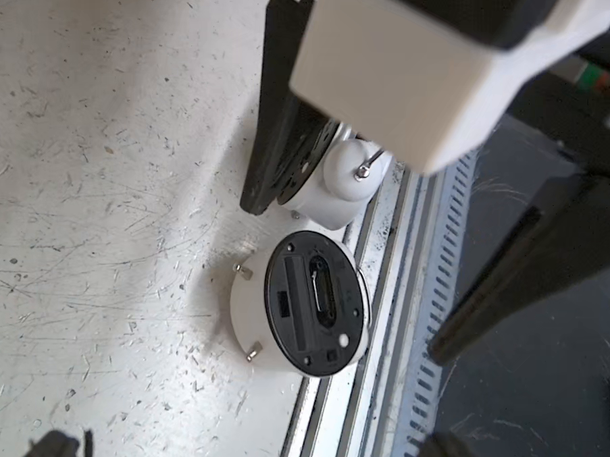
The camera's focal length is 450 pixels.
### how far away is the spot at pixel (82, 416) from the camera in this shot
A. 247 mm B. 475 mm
A

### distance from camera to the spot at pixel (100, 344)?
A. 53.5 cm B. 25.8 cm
B

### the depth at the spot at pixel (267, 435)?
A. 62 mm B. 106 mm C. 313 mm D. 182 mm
C

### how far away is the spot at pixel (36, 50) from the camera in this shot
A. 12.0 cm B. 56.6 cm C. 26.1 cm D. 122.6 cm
C

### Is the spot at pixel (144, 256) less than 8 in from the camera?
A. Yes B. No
B

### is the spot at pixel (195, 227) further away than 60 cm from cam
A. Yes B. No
B

